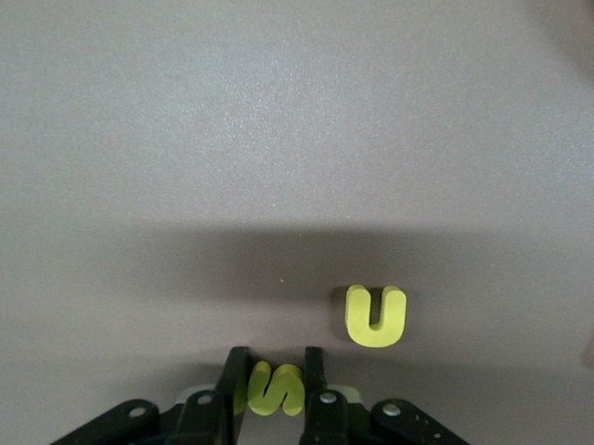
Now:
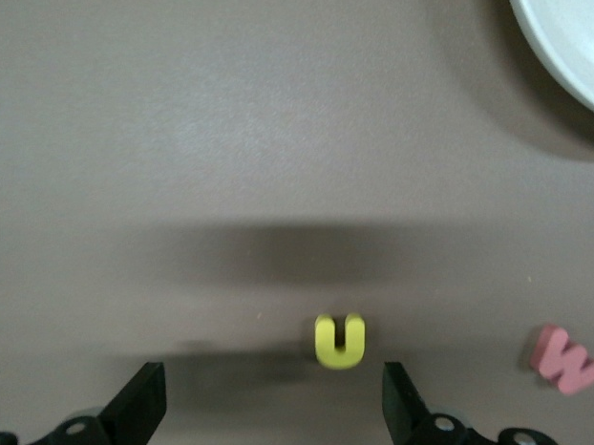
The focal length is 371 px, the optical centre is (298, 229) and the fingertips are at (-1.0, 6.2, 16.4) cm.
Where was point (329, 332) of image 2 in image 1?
[363, 305]
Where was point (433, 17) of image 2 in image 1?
out of view
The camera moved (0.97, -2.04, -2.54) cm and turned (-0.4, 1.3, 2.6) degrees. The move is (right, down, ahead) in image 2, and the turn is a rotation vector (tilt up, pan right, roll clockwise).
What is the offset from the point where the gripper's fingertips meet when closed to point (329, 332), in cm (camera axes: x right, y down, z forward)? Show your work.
Match in image 1: (363, 305)
Lens distortion: small
With the camera's turn undone = (363, 305) rotated by (0.4, -1.3, -2.6) degrees = (358, 299)
Shift in y = 299 - 332 = -33 px
Pixels from centre = 299 - 229 = 70 px
Depth = (focal length * move down - pixels from centre * move ahead) / shift = (371 * (-2.04) - 70 * (-2.54)) / (-33) = (-756.84 - (-177.8)) / (-33) = -579.04 / (-33) = 17.5 cm
Right of the camera = (x - centre x) * depth / focal length = (329 - 298) * 17.5 / 371 = 1.5 cm
Down from the camera = (y - centre y) * depth / focal length = (332 - 229) * 17.5 / 371 = 4.9 cm
Offset = (right, down, depth) - fingertips = (1.5, 4.9, 17.5) - (-1.0, 6.2, 16.4) = (2.5, -1.3, 1.1) cm
Between the fingers? maybe
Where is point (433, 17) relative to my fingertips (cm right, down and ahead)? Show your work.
Match in image 1: out of view, so can't triangulate
Depth ≈ 16.8 cm
Right of the camera = (x - centre x) * depth / focal length = (433 - 298) * 16.8 / 371 = 6.1 cm
Down from the camera = (y - centre y) * depth / focal length = (17 - 229) * 16.8 / 371 = -9.6 cm
Offset = (right, down, depth) - fingertips = (6.1, -9.6, 16.8) - (-1.0, 6.2, 16.4) = (7.1, -15.8, 0.4) cm
Between the fingers? no
